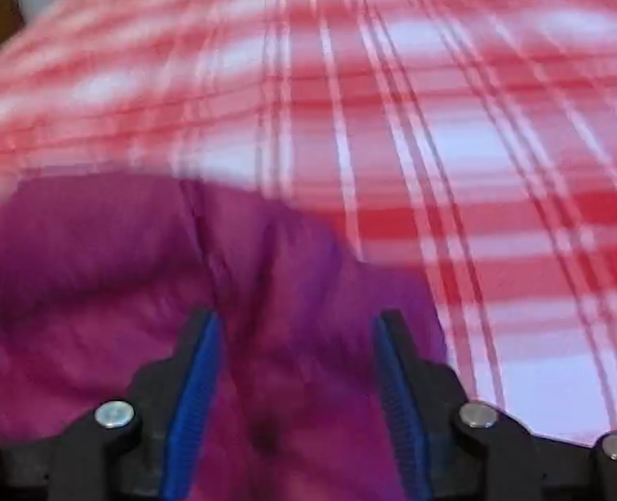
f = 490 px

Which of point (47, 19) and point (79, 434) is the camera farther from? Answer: Point (47, 19) lies farther out.
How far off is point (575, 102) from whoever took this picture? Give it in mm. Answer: Close to 303 millimeters.
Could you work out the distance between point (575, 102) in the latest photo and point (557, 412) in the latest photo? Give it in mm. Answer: roughly 230 millimeters
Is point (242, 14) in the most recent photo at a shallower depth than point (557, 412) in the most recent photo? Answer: no
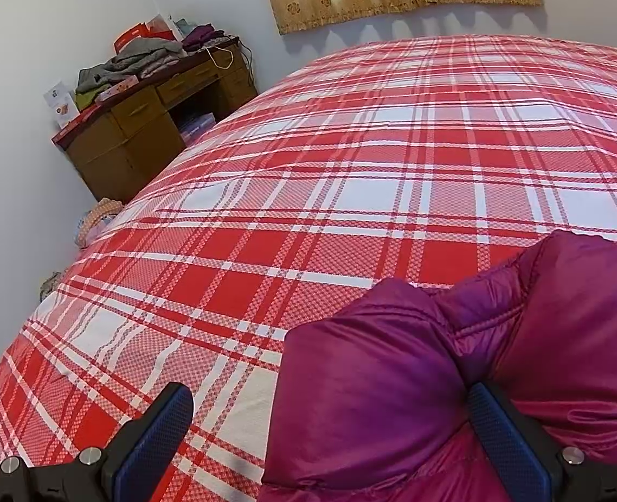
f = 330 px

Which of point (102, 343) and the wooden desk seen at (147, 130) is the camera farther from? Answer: The farther one is the wooden desk seen at (147, 130).
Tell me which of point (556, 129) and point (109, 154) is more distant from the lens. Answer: Point (109, 154) sits farther back.
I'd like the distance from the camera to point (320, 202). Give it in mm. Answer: About 240 millimeters.
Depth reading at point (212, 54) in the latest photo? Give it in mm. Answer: Approximately 1644 millimeters.
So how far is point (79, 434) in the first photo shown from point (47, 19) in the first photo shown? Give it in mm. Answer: Around 966 millimeters.
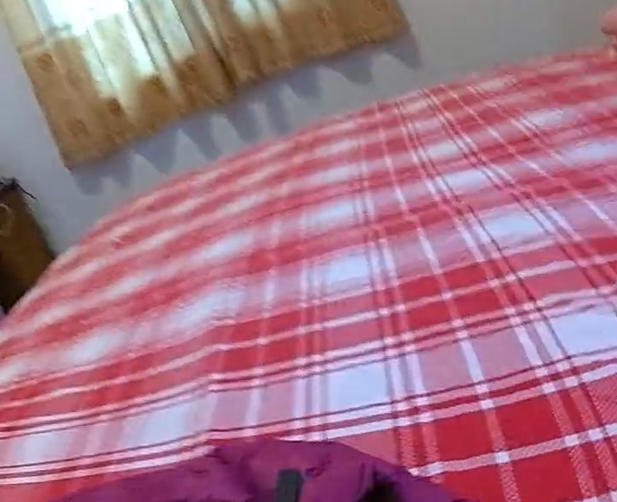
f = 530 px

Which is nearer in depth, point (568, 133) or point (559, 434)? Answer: Point (559, 434) is closer to the camera.
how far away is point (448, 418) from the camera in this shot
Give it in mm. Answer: The depth is 297 millimeters.
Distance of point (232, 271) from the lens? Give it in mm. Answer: Roughly 619 millimeters from the viewpoint.
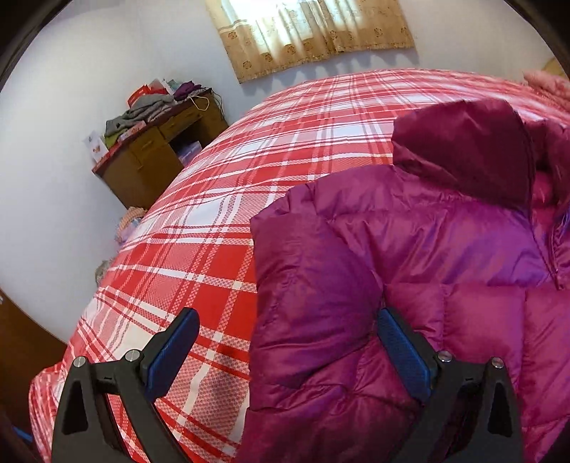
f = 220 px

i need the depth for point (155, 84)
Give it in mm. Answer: Point (155, 84) sits about 1296 millimeters away.
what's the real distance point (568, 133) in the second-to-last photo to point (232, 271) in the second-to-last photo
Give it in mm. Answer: ~471 millimeters
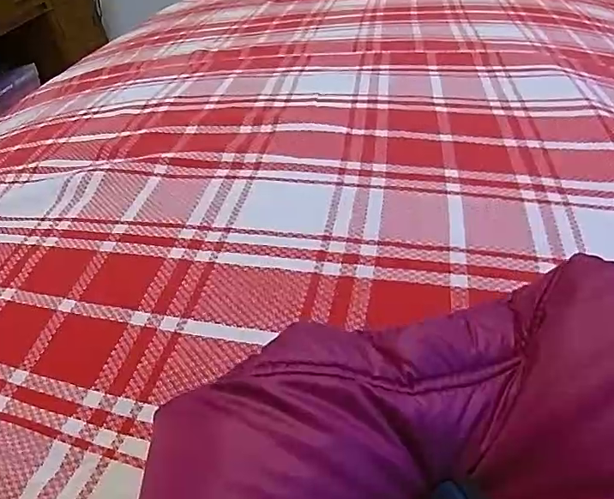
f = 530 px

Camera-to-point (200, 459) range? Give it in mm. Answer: About 94 millimeters.
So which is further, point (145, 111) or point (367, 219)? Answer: Point (145, 111) is further away.
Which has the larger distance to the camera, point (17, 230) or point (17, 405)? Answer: Farther: point (17, 230)
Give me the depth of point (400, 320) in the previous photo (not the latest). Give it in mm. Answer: It's about 83 millimeters away.
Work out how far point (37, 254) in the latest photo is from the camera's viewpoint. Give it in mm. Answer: Roughly 239 millimeters.
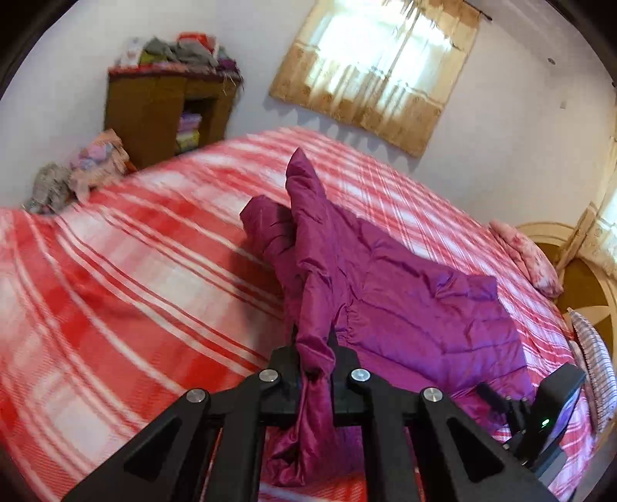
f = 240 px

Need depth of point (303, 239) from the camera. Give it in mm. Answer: Roughly 132 millimeters from the viewpoint.
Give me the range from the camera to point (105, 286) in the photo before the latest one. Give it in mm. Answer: About 212 millimeters from the camera.
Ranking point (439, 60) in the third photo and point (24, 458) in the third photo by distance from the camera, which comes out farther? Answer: Point (439, 60) in the third photo is the farther one.
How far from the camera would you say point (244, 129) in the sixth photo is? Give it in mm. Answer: Looks like 1965 millimeters.
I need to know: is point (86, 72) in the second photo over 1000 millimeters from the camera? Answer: yes
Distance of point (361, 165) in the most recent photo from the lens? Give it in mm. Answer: Roughly 901 millimeters.
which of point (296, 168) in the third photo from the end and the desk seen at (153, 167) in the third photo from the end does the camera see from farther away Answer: The desk seen at (153, 167) in the third photo from the end, I'd say.
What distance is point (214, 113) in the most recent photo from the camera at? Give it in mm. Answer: I'd estimate 1582 millimeters.
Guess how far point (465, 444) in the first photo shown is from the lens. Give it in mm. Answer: I'd estimate 70 millimeters.
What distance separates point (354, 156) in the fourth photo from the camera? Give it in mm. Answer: The depth is 212 millimeters.
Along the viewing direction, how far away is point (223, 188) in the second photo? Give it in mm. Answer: Roughly 310 millimeters.
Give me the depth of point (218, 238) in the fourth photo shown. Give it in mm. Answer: 192 millimeters from the camera.
